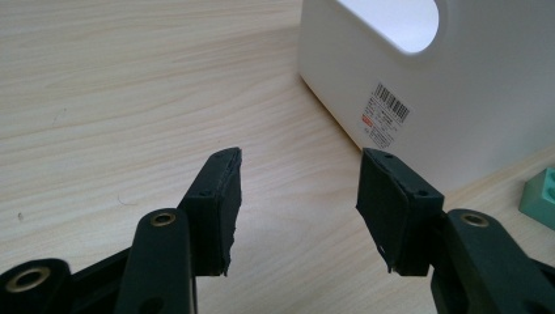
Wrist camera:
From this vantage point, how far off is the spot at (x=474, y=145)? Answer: It's 143 millimeters away.
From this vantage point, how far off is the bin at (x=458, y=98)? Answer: It's 125 millimeters away.
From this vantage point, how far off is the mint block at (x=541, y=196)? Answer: It's 175 millimeters away.
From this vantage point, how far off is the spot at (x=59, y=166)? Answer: It's 180 millimeters away.
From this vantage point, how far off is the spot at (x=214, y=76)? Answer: It's 247 millimeters away.
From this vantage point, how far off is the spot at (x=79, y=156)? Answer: It's 186 millimeters away.
